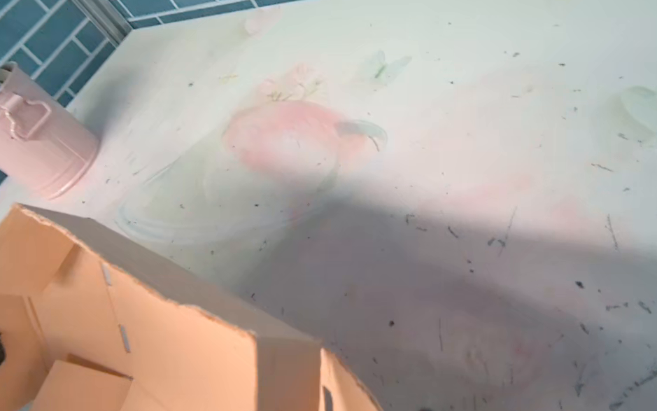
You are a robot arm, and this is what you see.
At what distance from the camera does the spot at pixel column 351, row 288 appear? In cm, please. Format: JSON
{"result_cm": 28.9}
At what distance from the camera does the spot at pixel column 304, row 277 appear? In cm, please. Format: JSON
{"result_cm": 31.0}
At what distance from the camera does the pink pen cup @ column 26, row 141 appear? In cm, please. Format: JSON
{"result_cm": 49.6}
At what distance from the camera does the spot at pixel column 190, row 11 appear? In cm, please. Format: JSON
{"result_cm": 68.2}
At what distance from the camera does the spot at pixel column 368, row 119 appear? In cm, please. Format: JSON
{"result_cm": 36.6}
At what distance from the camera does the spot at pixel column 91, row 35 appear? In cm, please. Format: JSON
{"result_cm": 76.7}
